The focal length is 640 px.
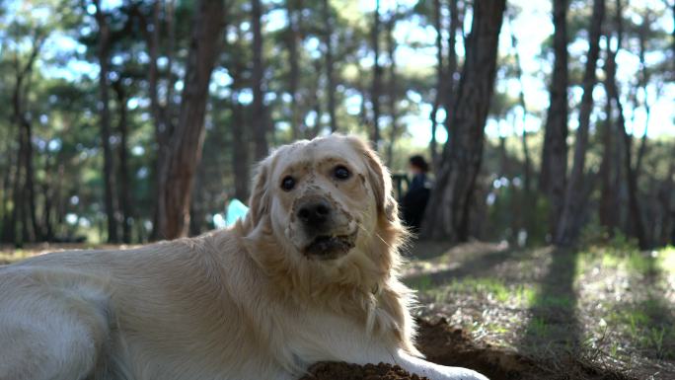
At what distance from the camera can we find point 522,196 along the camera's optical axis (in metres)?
31.5

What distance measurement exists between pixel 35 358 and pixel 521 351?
2.61m

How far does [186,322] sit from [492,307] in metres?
2.97

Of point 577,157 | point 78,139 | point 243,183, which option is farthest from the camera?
point 78,139

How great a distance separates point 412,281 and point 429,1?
78.4ft

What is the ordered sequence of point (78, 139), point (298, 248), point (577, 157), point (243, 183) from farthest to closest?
point (78, 139) → point (243, 183) → point (577, 157) → point (298, 248)

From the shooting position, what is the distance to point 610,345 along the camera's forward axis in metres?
3.88

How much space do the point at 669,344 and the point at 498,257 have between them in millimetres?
6131

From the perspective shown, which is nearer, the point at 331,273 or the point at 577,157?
the point at 331,273

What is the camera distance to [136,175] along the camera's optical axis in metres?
39.8

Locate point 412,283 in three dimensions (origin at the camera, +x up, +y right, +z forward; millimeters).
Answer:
(-1007, 811, 6832)

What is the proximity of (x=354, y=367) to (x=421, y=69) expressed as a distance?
33.5 metres

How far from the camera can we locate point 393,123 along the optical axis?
31234mm

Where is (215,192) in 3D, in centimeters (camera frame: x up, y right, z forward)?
(-22, -903, 4712)

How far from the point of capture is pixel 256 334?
10.4ft

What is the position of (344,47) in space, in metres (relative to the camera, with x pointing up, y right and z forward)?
(7.34, 0.38, 32.88)

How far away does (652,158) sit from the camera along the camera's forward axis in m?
41.3

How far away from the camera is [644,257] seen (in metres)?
9.59

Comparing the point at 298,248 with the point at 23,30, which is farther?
the point at 23,30

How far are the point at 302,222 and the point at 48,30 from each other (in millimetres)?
27308

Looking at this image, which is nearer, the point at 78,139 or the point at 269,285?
the point at 269,285

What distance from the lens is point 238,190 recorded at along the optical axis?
24.3 metres

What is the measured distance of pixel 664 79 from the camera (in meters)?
32.4
